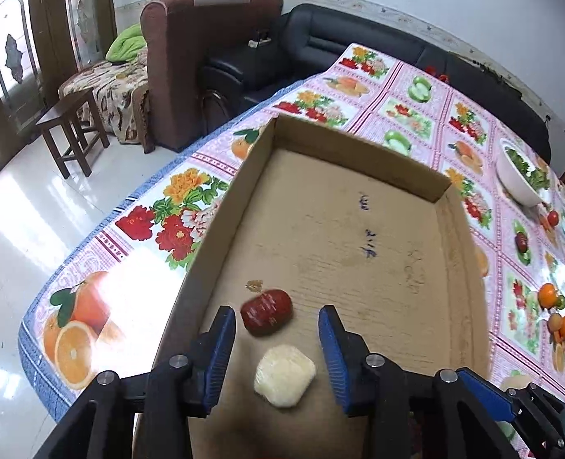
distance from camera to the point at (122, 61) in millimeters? 1501 mm.
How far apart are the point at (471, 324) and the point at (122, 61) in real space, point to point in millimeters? 2542 mm.
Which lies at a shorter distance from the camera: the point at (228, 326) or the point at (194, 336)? The point at (228, 326).
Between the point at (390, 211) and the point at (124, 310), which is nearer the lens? The point at (124, 310).
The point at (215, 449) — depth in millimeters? 100 mm.
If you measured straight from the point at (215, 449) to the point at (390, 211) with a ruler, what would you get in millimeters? 239 mm.
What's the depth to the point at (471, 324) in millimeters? 151 mm.
